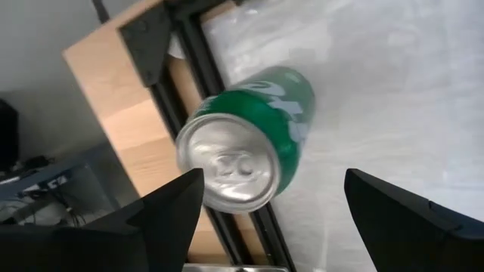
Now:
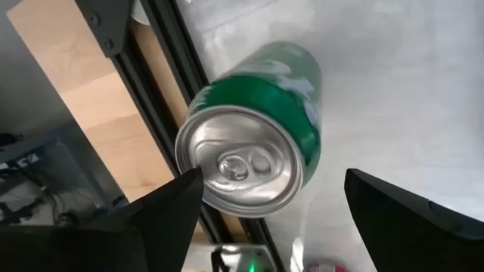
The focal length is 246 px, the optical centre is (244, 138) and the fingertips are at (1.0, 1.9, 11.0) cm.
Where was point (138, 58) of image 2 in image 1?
[171, 88]
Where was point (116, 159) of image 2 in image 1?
[145, 179]
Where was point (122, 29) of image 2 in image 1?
[159, 63]
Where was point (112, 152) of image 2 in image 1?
[142, 173]
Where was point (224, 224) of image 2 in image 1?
[245, 246]
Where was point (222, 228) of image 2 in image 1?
[243, 250]
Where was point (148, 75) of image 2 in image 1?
[179, 102]
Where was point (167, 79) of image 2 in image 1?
[196, 105]
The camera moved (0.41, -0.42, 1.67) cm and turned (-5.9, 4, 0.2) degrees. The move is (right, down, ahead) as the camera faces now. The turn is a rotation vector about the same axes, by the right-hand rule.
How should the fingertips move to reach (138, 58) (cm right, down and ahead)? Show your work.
In image 1: (171, 88)
Lens distortion: small, but the point shifts too little to triangulate reliably
Estimated depth ≈ 22.4 cm
Right of the camera ≈ -9.8 cm
Down from the camera ≈ -7.4 cm
From the fingertips = (right, down, depth) − fingertips = (-9.8, -7.4, 22.4) − (1.0, 1.9, 11.0) = (-10.8, -9.3, 11.4) cm
Between the fingers? no
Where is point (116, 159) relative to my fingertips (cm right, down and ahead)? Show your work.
In image 1: (145, 179)
Lens distortion: small
Corrected for the turn = (145, 179) rotated by (5.9, -4, -0.2) degrees = (126, 155)
Shift in x = 126 − 116 = 10 px
Pixels from centre = 126 − 244 = -118 px
Depth = (focal length × move right − pixels from centre × move ahead) ÷ shift = (246 × 0.41 − (-118) × 1.67) ÷ 10 = (100.86 − (-197.06)) ÷ 10 = 297.92 ÷ 10 = 29.8 cm
Right of the camera = (x − centre x) × depth ÷ focal length = (116 − 244) × 29.8 ÷ 246 = -15.5 cm
Down from the camera = (y − centre y) × depth ÷ focal length = (159 − 138) × 29.8 ÷ 246 = 2.5 cm
From the fingertips = (right, down, depth) − fingertips = (-15.5, 2.5, 29.8) − (1.0, 1.9, 11.0) = (-16.5, 0.6, 18.8) cm
Between the fingers? no
